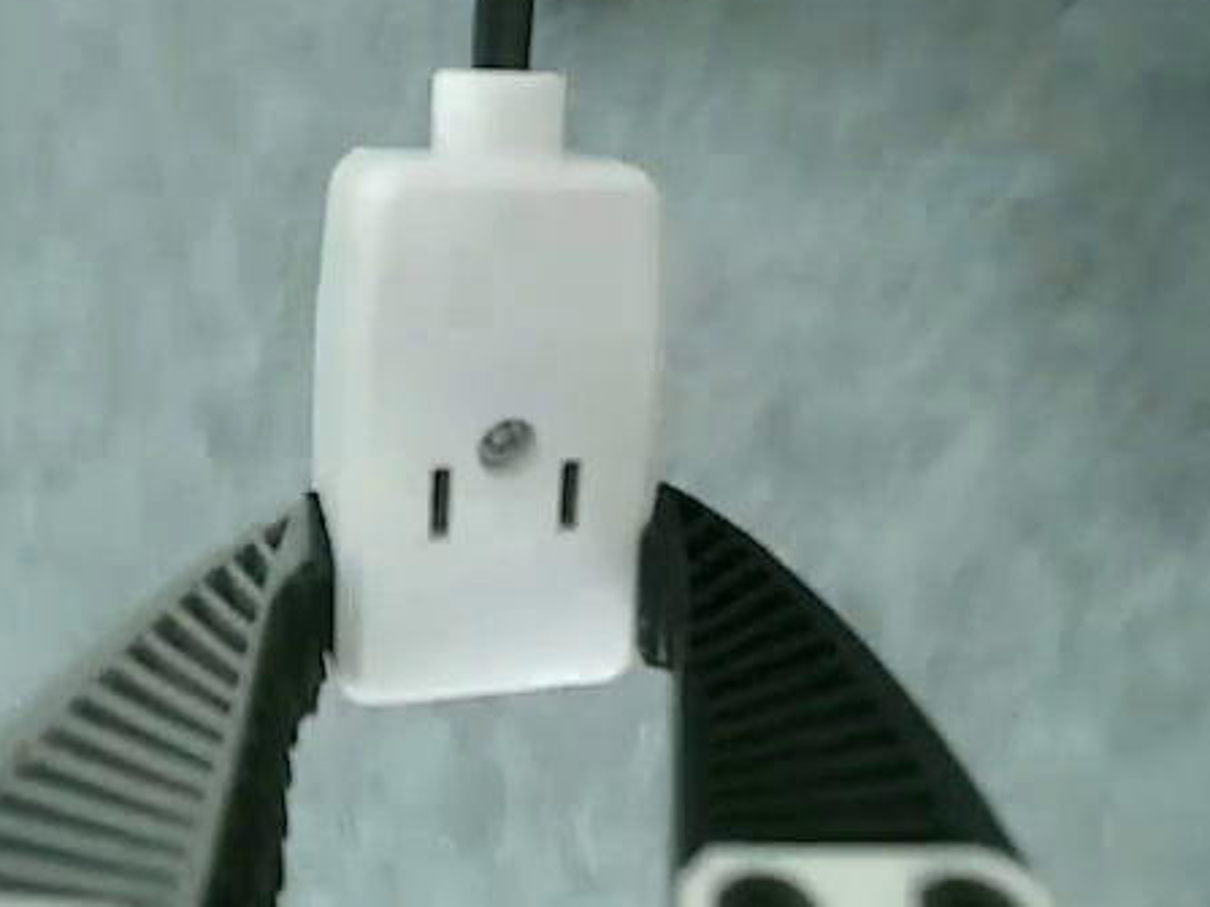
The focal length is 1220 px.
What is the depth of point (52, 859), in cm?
8.0
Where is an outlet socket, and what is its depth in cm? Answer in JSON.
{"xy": [494, 412], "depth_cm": 11.8}
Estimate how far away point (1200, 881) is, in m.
0.22
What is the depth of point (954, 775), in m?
0.09
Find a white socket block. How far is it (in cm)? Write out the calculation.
Location: (494, 356)
Opposite edges: (487, 71), (487, 694)
Size in pixels = 694 − 71 = 623 px
Actual size ≈ 6.1 cm
Distance = focal length × actual size / size in pixels = 1220 × 6.1 / 623 = 11.9 cm
